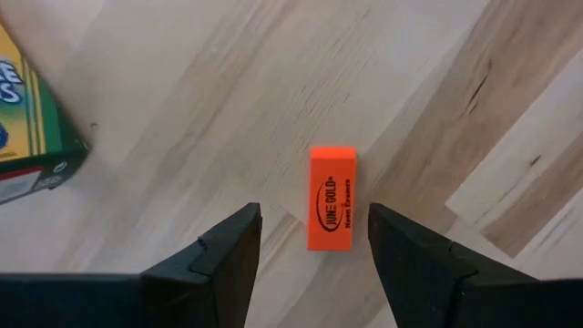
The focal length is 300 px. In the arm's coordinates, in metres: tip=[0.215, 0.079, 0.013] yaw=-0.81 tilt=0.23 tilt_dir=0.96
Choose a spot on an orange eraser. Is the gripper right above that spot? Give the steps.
Orange eraser: at (332, 211)
Going straight down, the gripper lands at: (319, 206)
Error right in the picture ~ 0.006 m
Error up in the picture ~ -0.002 m
Picture right, in the arm's axes = (cos(yaw), sin(yaw)) = (cos(-0.81), sin(-0.81)) = (0.689, -0.724)
Picture up, in the arm's axes = (-sin(yaw), cos(yaw)) = (0.724, 0.689)
Move = error right * picture right + error up * picture up = 0.006 * (0.689, -0.724) + (-0.002) * (0.724, 0.689) = (0.003, -0.006) m
Goal = tip + move = (0.215, 0.079) + (0.003, -0.006) = (0.218, 0.073) m
Length of the move = sqrt(0.003**2 + (-0.006)**2) = 0.007 m
Lined up (within 0.02 m)? 0.007 < 0.02, so yes
